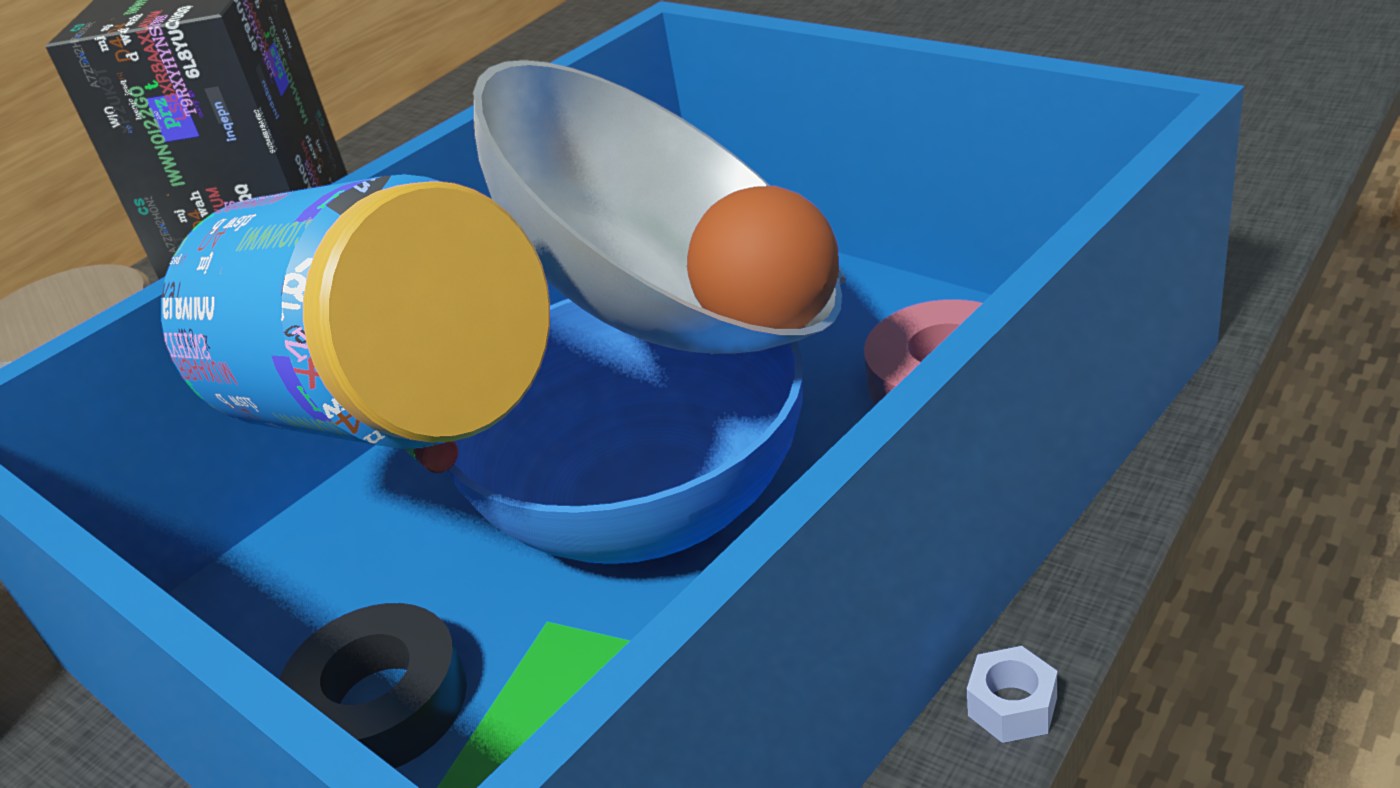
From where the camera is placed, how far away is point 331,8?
91.3cm

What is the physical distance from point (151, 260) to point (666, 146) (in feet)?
0.742

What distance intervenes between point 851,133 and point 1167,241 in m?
0.184

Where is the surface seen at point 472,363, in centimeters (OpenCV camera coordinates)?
(-7.1, -0.9, 39.2)

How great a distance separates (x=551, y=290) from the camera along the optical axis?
0.637 m

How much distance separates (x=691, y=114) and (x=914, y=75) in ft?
0.486

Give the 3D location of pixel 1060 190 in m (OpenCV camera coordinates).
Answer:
(0.155, -0.087, 0.539)

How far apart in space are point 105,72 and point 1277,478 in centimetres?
123.4

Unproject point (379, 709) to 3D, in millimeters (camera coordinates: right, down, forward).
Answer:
(-108, 107, 425)

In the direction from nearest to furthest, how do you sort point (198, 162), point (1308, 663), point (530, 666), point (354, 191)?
point (354, 191), point (530, 666), point (198, 162), point (1308, 663)

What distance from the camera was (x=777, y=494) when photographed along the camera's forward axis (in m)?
0.509

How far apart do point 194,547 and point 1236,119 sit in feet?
1.474

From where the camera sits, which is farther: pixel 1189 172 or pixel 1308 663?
pixel 1308 663

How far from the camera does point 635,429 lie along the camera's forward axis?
54.8 centimetres

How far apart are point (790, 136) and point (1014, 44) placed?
11.00 inches

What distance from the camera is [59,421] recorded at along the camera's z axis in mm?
464

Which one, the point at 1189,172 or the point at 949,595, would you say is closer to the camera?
the point at 949,595

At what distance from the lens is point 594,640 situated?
452mm

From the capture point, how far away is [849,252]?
25.40 inches

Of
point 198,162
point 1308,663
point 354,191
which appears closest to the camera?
point 354,191

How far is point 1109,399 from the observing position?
1.520 ft

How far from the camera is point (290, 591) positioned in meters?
0.509

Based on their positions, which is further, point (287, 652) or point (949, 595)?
point (287, 652)
